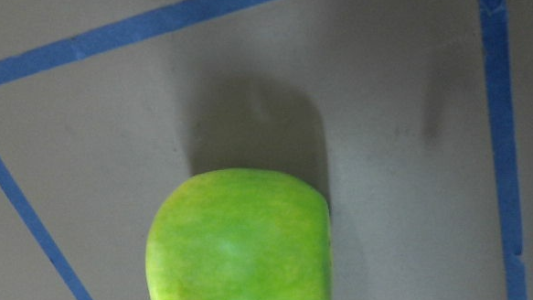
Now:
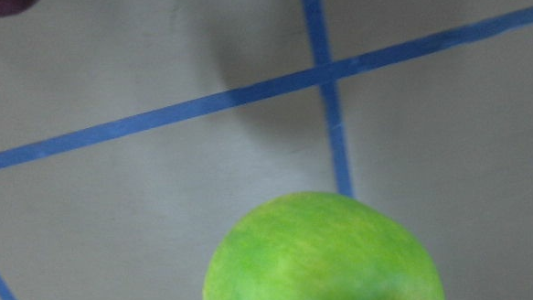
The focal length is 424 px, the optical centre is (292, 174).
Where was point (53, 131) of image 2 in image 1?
[94, 18]
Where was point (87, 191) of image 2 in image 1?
[139, 110]
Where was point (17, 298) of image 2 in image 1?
[58, 253]
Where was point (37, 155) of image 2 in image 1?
[75, 55]
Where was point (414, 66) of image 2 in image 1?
out of view
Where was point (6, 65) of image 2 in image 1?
out of view
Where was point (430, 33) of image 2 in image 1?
out of view
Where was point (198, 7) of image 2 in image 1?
out of view
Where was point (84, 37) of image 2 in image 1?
out of view
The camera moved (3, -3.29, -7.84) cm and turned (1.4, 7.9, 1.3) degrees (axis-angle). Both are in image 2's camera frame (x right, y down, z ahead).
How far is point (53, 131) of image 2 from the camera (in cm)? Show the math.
Same point in image 1: (94, 18)
Lens distortion: small
With the camera's turn undone = (94, 18) rotated by (-1.4, -7.9, -1.3) degrees = (16, 23)
Parallax in y = 23 - 131 = -108 px
Pixels from centre = 23 - 174 = -151 px
Depth = (focal length × move down - pixels from centre × move ahead) / parallax = (424 × (-3.29) - (-151) × (-7.84)) / (-108) = (-1394.96 - 1183.84) / (-108) = -2578.8 / (-108) = 23.9 cm
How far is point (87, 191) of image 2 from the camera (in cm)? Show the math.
Same point in image 1: (139, 110)
Lens distortion: small
With the camera's turn undone = (139, 110) rotated by (-1.4, -7.9, -1.3) degrees = (68, 121)
Parallax in y = 121 - 191 = -70 px
Pixels from centre = 121 - 174 = -53 px
Depth = (focal length × move down - pixels from centre × move ahead) / parallax = (424 × (-3.29) - (-53) × (-7.84)) / (-70) = (-1394.96 - 415.52) / (-70) = -1810.48 / (-70) = 25.9 cm
